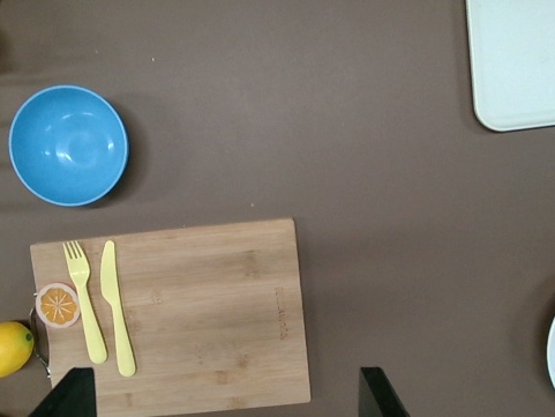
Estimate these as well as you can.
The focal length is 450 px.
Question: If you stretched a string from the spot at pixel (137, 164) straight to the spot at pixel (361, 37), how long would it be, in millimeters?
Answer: Approx. 313 mm.

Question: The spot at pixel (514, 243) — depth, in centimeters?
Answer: Approx. 56.9 cm.

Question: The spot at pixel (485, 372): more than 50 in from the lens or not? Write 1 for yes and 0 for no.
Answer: 0

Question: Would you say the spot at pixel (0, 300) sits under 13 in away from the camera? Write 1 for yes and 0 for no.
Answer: 0

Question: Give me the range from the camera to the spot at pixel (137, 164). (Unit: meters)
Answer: Approx. 0.548 m.

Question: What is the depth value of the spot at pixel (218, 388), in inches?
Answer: Approx. 22.2 in.

